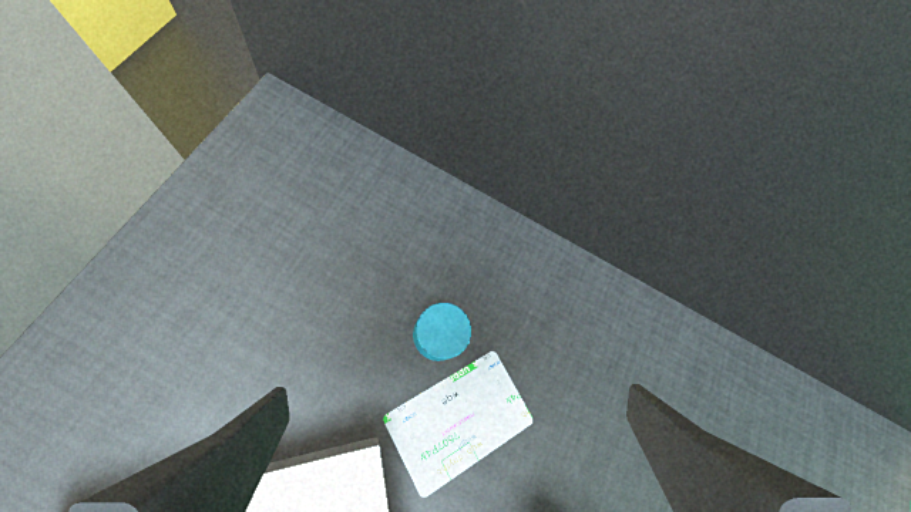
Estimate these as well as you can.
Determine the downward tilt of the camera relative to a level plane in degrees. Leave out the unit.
69
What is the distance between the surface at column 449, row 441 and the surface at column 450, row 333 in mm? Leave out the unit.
70
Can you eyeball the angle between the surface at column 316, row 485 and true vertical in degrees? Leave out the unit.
90
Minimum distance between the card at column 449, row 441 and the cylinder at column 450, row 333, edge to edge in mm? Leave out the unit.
10
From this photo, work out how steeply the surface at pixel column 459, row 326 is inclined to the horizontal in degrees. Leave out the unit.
0
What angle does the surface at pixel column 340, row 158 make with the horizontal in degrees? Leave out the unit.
0
